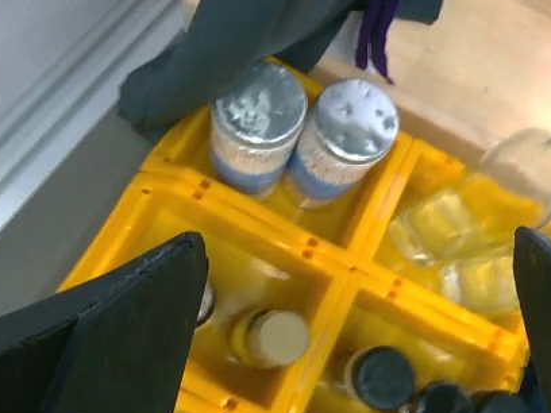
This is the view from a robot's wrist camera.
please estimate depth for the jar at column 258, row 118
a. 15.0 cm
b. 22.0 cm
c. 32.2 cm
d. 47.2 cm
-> c
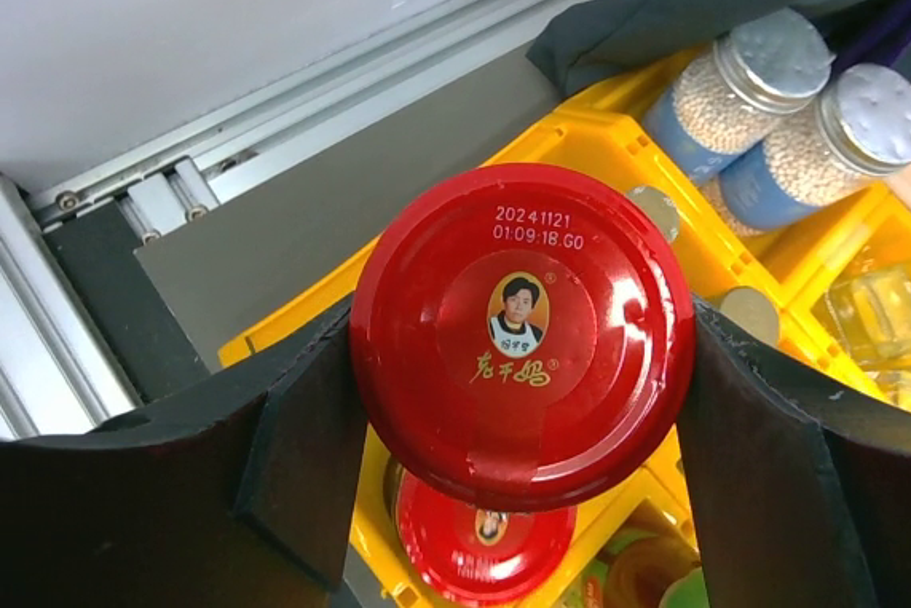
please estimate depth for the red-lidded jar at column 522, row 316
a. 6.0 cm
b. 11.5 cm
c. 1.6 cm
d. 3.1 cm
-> b
